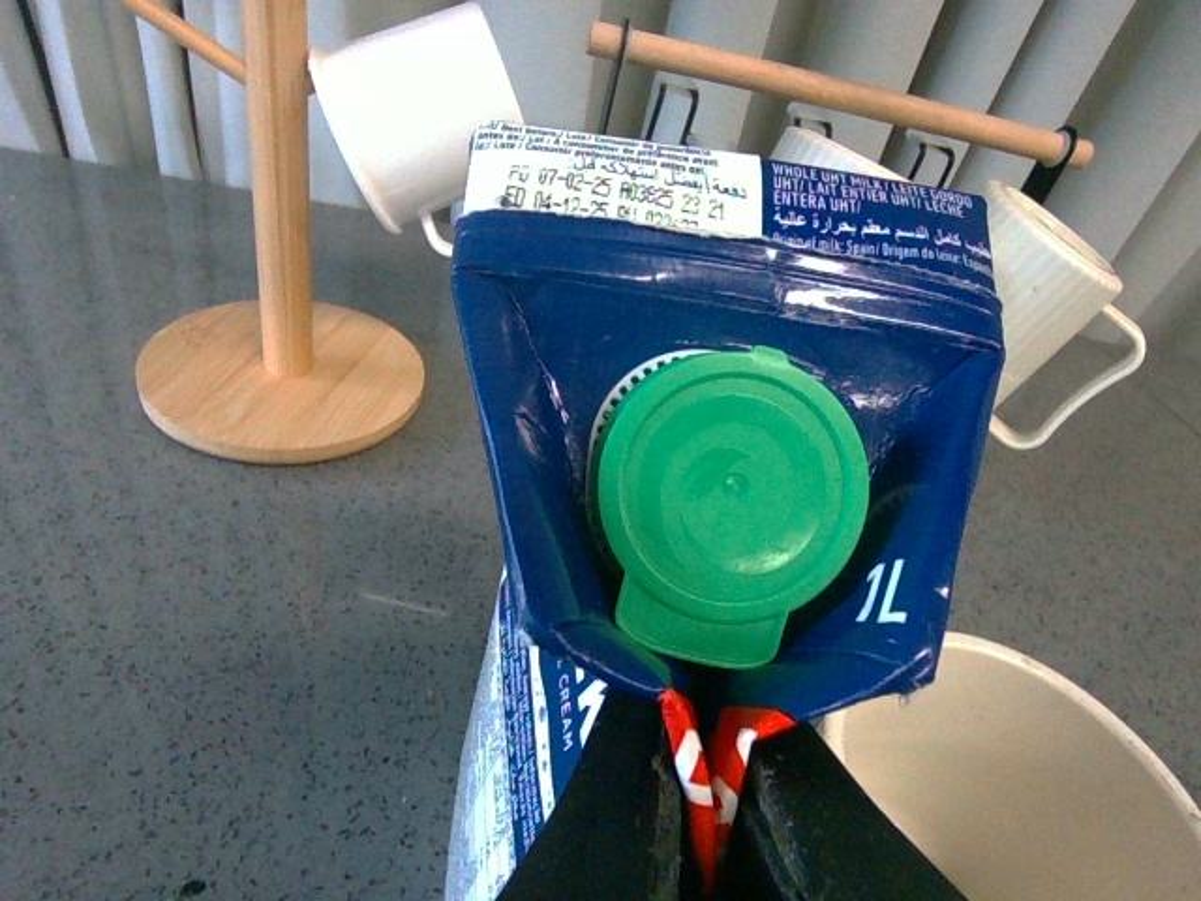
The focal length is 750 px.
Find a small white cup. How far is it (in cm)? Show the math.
Position in the image: (404, 113)
Edges: (345, 164), (517, 103)
Apparent span = sqrt((517 - 345)^2 + (164 - 103)^2) = 182 px
Physical span ≈ 6.7 cm
Depth = focal length * physical span / apparent span = 750 * 6.7 / 182 = 27.6 cm
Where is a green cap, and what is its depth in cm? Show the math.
Position in the image: (730, 496)
Edges: (705, 354), (765, 664)
Apparent span = sqrt((765 - 705)^2 + (664 - 354)^2) = 316 px
Physical span ≈ 3.3 cm
Depth = focal length * physical span / apparent span = 750 * 3.3 / 316 = 7.8 cm
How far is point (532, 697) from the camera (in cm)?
11.8
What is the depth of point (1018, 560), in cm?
38.9
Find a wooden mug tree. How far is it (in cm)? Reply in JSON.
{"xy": [284, 359], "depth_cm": 34.5}
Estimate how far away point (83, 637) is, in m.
0.238
